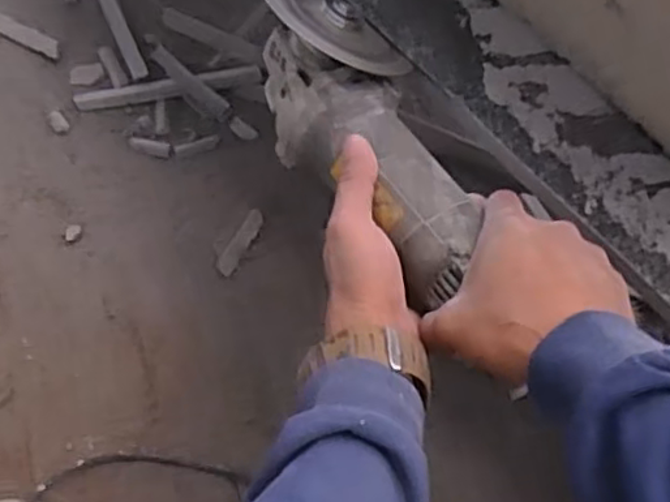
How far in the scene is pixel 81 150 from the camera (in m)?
0.738

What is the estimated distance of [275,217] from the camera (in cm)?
71.6

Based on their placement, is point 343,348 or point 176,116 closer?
point 343,348

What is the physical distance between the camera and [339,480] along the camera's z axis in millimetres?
332

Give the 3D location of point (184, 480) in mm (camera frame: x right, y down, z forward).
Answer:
(-125, 191, 630)

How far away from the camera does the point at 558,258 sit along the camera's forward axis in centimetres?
38.2

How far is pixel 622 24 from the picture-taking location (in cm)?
44.0

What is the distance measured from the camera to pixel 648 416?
0.307 meters

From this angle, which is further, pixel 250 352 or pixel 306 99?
pixel 250 352

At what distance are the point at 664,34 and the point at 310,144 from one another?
0.195 m

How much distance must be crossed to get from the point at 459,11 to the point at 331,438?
0.958 feet

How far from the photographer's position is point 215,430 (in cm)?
64.3

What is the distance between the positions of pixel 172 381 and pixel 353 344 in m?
0.305

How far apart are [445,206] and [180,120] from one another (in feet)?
1.311

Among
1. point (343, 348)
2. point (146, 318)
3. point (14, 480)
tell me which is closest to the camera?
point (343, 348)

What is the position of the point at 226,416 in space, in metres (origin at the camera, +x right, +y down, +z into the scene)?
(-0.092, 0.140, 0.647)

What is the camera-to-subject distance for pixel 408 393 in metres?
0.383

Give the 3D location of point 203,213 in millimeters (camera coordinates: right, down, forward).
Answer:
(-121, -35, 717)

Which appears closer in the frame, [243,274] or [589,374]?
[589,374]

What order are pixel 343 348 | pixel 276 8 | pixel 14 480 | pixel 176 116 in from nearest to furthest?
pixel 343 348, pixel 276 8, pixel 14 480, pixel 176 116

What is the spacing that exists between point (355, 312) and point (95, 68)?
19.10 inches

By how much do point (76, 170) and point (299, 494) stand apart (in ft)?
1.619

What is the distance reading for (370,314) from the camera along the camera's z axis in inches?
15.98
